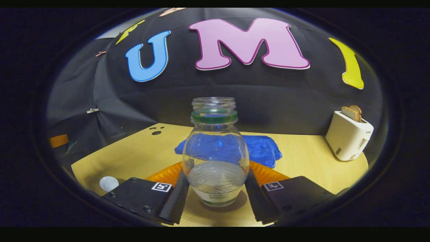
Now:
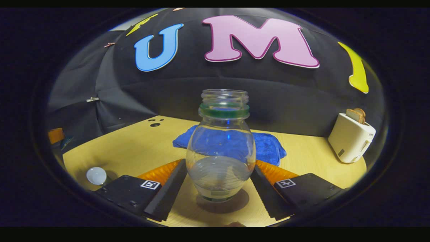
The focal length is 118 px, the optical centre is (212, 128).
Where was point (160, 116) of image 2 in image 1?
[160, 123]
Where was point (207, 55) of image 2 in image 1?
[197, 63]
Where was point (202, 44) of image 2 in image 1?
[192, 52]
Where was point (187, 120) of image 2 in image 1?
[187, 126]
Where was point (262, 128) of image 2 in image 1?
[258, 130]
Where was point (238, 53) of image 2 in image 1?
[227, 60]
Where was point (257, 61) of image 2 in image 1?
[247, 67]
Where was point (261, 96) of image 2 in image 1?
[254, 100]
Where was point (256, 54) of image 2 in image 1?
[245, 59]
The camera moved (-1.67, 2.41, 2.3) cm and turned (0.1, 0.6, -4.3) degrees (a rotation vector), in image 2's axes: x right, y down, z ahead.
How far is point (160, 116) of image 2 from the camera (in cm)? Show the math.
In image 1: (160, 123)
Lens distortion: too large to triangulate
Estimated depth ≈ 61.4 cm
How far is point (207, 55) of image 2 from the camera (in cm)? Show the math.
In image 1: (197, 63)
Lens distortion: too large to triangulate
Estimated depth ≈ 32.6 cm
